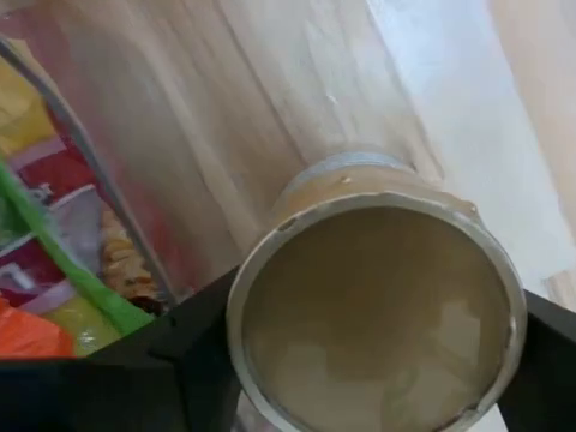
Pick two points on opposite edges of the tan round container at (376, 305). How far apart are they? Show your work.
True size ≈ 5.6 cm
Edges: (229, 292), (523, 292)
Apparent size = 523 - 229 = 294 px
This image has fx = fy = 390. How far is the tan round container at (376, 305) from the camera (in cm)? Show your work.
Distance = focal length × true size / apparent size = 390 × 5.6 / 294 = 7.4 cm
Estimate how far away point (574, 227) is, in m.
0.182
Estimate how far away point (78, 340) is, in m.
0.114
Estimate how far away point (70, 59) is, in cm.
16.4
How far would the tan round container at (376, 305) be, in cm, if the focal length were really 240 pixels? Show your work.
Distance = focal length × true size / apparent size = 240 × 5.6 / 294 = 4.6 cm
